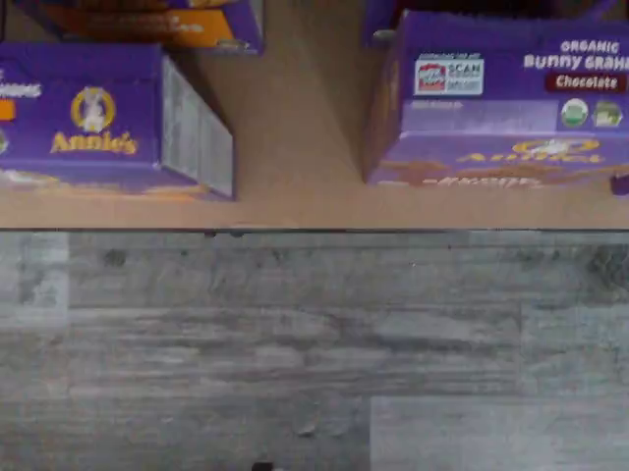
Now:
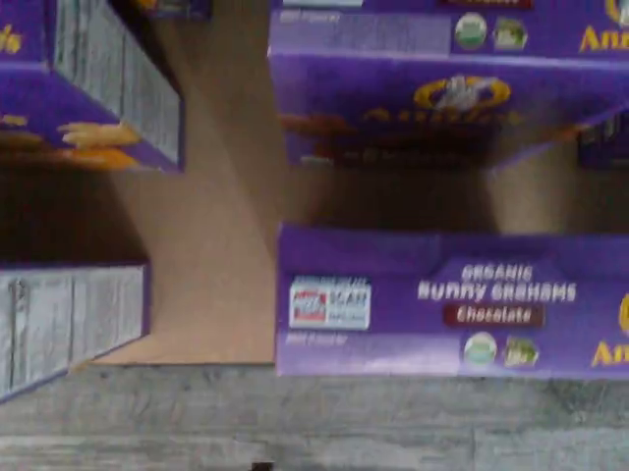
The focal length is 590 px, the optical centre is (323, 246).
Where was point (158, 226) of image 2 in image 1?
[242, 103]
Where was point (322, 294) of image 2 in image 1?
[443, 67]
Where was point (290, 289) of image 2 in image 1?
[415, 64]
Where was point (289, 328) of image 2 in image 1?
[414, 96]
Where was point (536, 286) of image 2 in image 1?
[621, 58]
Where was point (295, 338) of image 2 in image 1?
[419, 104]
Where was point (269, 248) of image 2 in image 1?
[342, 124]
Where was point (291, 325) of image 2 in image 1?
[416, 93]
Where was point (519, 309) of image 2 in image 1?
[607, 78]
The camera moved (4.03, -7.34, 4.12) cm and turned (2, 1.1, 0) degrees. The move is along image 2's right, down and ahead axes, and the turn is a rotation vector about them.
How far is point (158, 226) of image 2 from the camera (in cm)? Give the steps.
Match in image 1: (242, 103)
Lens distortion: small
With the camera's turn undone = (242, 103) rotated by (-2, -1.1, 0) degrees = (231, 124)
Disparity in y = 124 - 226 = -102 px
Pixels from centre = 124 - 246 = -122 px
Depth = (focal length * move down - pixels from centre * move ahead) / disparity = (590 * (-7.34) - (-122) * 4.12) / (-102) = (-4330.6 - (-502.64)) / (-102) = -3827.96 / (-102) = 37.5 cm
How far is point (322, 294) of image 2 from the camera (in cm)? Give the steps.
Match in image 1: (443, 67)
Lens distortion: small
With the camera's turn undone = (443, 67) rotated by (-2, -1.1, 0) degrees = (430, 90)
Disparity in y = 90 - 294 = -204 px
Pixels from centre = 90 - 246 = -156 px
Depth = (focal length * move down - pixels from centre * move ahead) / disparity = (590 * (-7.34) - (-156) * 4.12) / (-204) = (-4330.6 - (-642.72)) / (-204) = -3687.88 / (-204) = 18.1 cm
